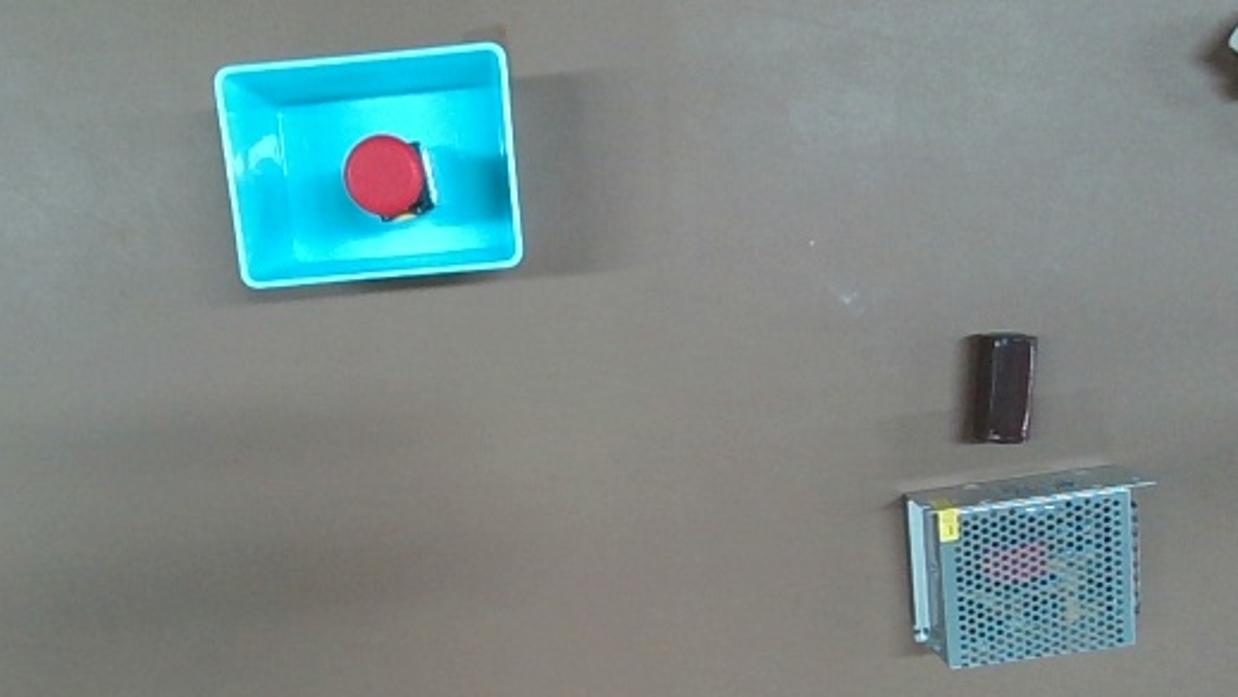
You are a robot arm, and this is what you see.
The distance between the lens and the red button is 45.4 centimeters.
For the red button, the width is 4.0 centimeters.
